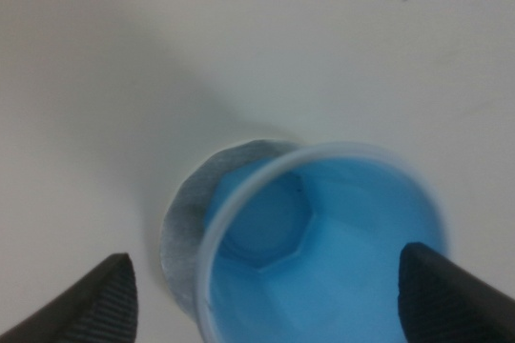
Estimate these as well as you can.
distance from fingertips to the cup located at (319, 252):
8.9 centimetres
